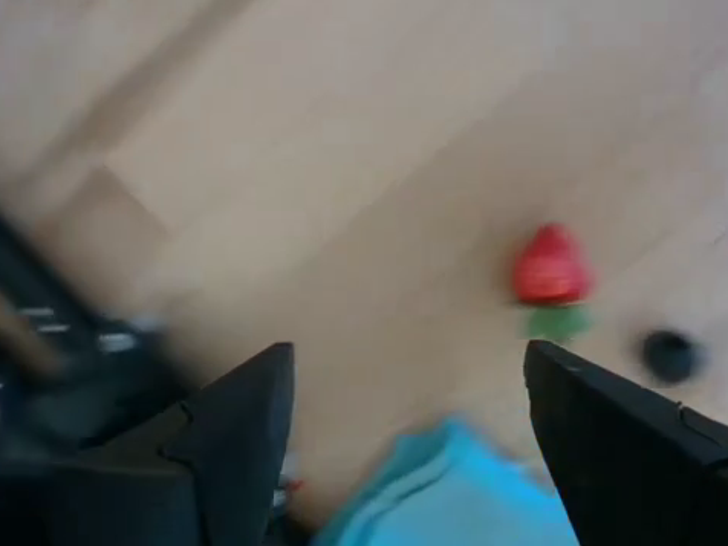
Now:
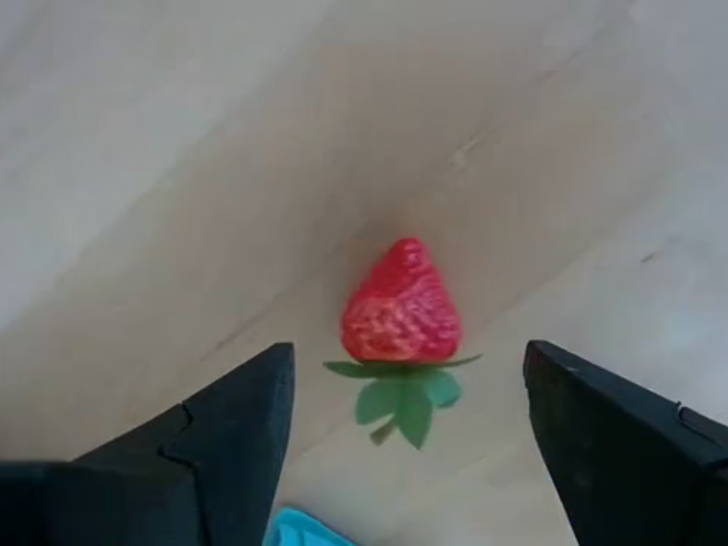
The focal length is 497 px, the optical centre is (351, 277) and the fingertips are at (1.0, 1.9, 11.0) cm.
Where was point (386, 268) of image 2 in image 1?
[540, 240]
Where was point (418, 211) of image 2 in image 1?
[556, 209]
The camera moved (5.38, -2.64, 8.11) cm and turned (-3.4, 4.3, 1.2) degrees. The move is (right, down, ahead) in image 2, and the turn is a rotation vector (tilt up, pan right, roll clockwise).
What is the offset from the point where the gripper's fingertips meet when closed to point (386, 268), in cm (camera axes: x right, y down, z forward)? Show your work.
In image 1: (540, 240)
Lens distortion: small
Without the rotation = (540, 240) rotated by (3.4, -4.3, -1.2) degrees = (498, 208)
Disparity in x = 498 − 386 = 112 px
Pixels from centre = 498 − 351 = 147 px
Depth = (focal length × move right − pixels from centre × move ahead) ÷ disparity = (497 × 5.38 − 147 × 8.11) ÷ 112 = (2673.86 − 1192.17) ÷ 112 = 1481.69 ÷ 112 = 13.2 cm
Right of the camera = (x − centre x) × depth ÷ focal length = (386 − 351) × 13.2 ÷ 497 = 0.9 cm
Down from the camera = (y − centre y) × depth ÷ focal length = (268 − 277) × 13.2 ÷ 497 = -0.2 cm
From the fingertips = (right, down, depth) − fingertips = (0.9, -0.2, 13.2) − (1.0, 1.9, 11.0) = (-0.1, -2.1, 2.2) cm
Between the fingers? no
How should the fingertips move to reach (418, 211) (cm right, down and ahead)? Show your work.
In image 1: (556, 209)
Lens distortion: small
Without the rotation = (556, 209) rotated by (3.4, -4.3, -1.2) degrees = (514, 177)
Disparity in x = 514 − 418 = 96 px
Pixels from centre = 514 − 351 = 163 px
Depth = (focal length × move right − pixels from centre × move ahead) ÷ disparity = (497 × 5.38 − 163 × 8.11) ÷ 96 = (2673.86 − 1321.93) ÷ 96 = 1351.93 ÷ 96 = 14.1 cm
Right of the camera = (x − centre x) × depth ÷ focal length = (418 − 351) × 14.1 ÷ 497 = 1.9 cm
Down from the camera = (y − centre y) × depth ÷ focal length = (211 − 277) × 14.1 ÷ 497 = -1.9 cm
From the fingertips = (right, down, depth) − fingertips = (1.9, -1.9, 14.1) − (1.0, 1.9, 11.0) = (0.9, -3.8, 3.1) cm
Between the fingers? no
